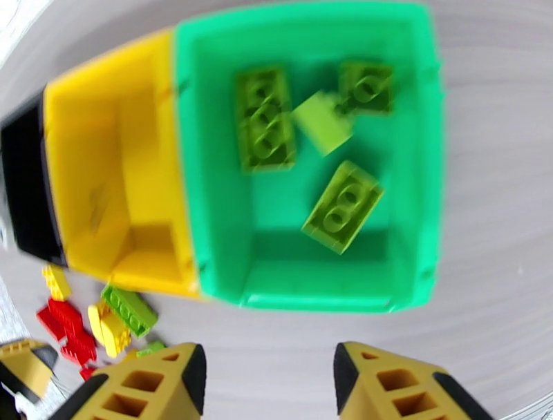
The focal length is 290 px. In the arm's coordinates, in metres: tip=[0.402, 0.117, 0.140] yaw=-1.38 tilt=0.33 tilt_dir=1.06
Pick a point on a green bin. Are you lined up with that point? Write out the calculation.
Green bin: at (318, 287)
Where the gripper would land: (322, 237)
Gap right in the image ≈ 0.002 m
Gap up in the image ≈ -0.024 m
Image right, in the arm's axes = (cos(yaw), sin(yaw)) = (cos(-1.38), sin(-1.38)) = (0.190, -0.982)
Image up, in the arm's axes = (-sin(yaw), cos(yaw)) = (0.982, 0.190)
Move = gap right * image right + gap up * image up = 0.002 * (0.190, -0.982) + (-0.024) * (0.982, 0.190) = (-0.023, -0.007) m
New position = tip + move = (0.402, 0.117) + (-0.023, -0.007) = (0.379, 0.110) m
Distance to move = sqrt((-0.023)^2 + (-0.007)^2) = 0.024 m
Lined up (within 0.02 m)? 0.024 >= 0.02, so no
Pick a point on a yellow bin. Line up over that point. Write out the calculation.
Yellow bin: at (90, 138)
Where the gripper would land: (322, 237)
Gap right in the image ≈ -0.173 m
Gap up in the image ≈ 0.079 m
Image right, in the arm's axes = (cos(yaw), sin(yaw)) = (cos(-1.38), sin(-1.38)) = (0.190, -0.982)
Image up, in the arm's axes = (-sin(yaw), cos(yaw)) = (0.982, 0.190)
Move = gap right * image right + gap up * image up = -0.173 * (0.190, -0.982) + 0.079 * (0.982, 0.190) = (0.045, 0.185) m
New position = tip + move = (0.402, 0.117) + (0.045, 0.185) = (0.447, 0.302) m
Distance to move = sqrt(0.045^2 + 0.185^2) = 0.190 m
Lined up to begin with (within 0.02 m)? 0.190 >= 0.02, so no
